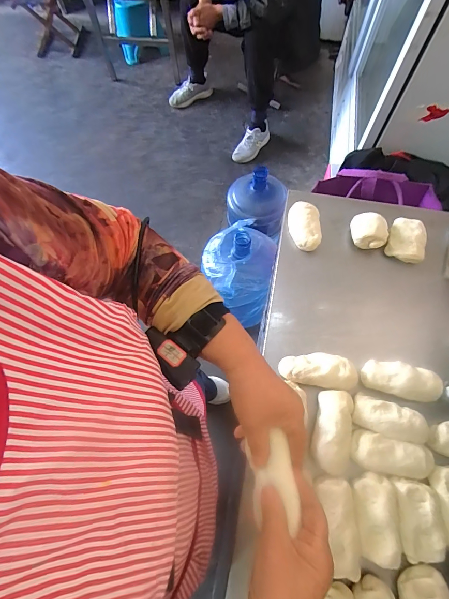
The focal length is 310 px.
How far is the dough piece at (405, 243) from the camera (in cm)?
57.2
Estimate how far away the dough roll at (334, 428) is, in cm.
45.3
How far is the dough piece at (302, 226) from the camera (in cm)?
59.5
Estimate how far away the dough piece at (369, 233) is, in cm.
57.7
